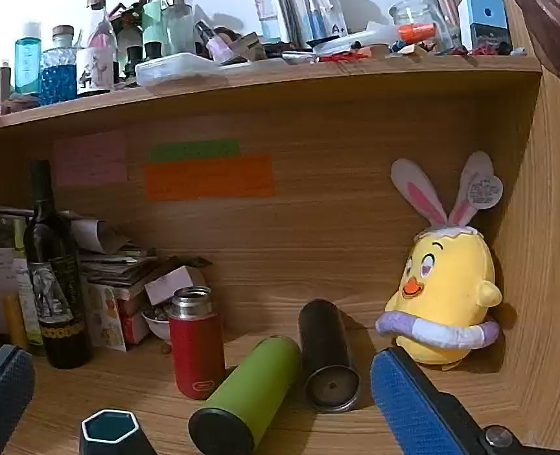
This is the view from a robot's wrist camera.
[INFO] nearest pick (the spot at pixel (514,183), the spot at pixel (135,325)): The spot at pixel (514,183)
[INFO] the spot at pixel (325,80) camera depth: 36cm
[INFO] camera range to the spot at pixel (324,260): 60cm
